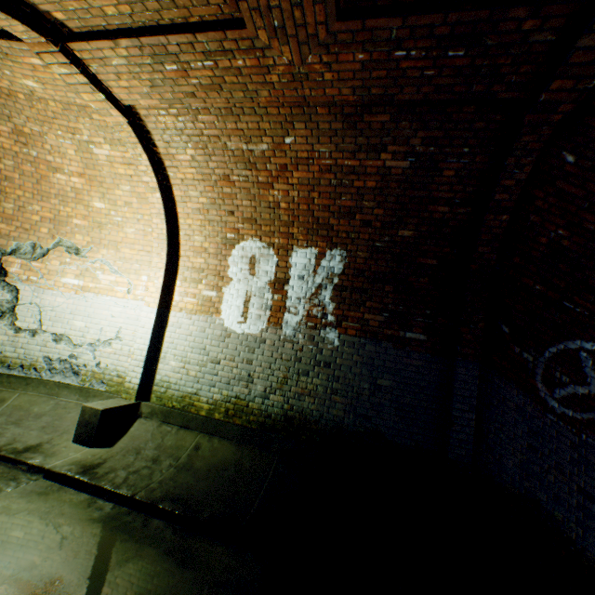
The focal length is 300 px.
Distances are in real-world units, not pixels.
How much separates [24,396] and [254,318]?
13.3 feet

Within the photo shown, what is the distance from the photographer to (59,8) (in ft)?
9.32

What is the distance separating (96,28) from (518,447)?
22.5 feet

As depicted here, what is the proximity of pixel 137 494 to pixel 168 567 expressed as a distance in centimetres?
104

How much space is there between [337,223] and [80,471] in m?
4.65

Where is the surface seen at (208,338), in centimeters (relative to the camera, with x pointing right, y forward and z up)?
(-151, 505, -70)

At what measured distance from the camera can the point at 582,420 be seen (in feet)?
12.4

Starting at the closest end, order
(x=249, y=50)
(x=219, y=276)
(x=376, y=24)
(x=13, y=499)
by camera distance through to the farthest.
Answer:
(x=376, y=24)
(x=249, y=50)
(x=13, y=499)
(x=219, y=276)

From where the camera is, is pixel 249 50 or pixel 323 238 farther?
pixel 323 238

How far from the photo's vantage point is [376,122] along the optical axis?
3.49m

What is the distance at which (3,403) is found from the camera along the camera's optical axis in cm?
479

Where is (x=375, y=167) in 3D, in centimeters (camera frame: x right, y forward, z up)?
(102, 393, 171)

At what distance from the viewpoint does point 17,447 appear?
389 centimetres

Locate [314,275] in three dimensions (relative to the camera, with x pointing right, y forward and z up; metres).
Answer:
(0.28, 4.77, 0.35)

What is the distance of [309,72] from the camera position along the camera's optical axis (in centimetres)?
298

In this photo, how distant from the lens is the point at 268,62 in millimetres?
2949

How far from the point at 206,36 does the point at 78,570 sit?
15.6 feet

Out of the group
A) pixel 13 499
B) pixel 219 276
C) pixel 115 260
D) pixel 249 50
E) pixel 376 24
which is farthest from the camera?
pixel 115 260

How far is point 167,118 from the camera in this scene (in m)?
4.08

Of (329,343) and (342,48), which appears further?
(329,343)

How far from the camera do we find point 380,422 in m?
4.28

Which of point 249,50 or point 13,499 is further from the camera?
point 13,499

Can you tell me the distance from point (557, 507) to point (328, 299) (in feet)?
12.7
